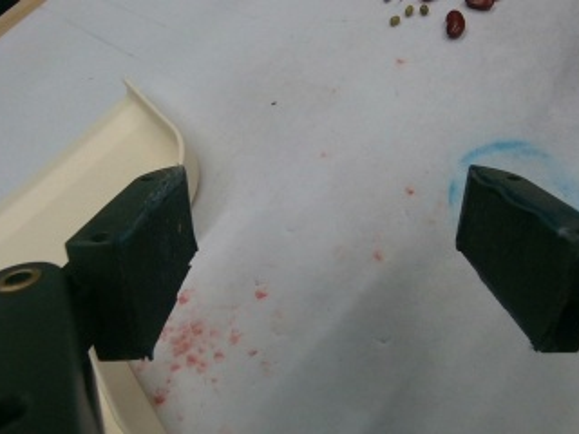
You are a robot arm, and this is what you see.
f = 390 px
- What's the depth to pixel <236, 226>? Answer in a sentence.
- Pixel <236, 226> sits about 16.7 cm away.
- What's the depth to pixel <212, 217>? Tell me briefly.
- Somewhere near 17.3 cm.
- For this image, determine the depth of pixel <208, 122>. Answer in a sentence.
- It's roughly 20.4 cm from the lens.
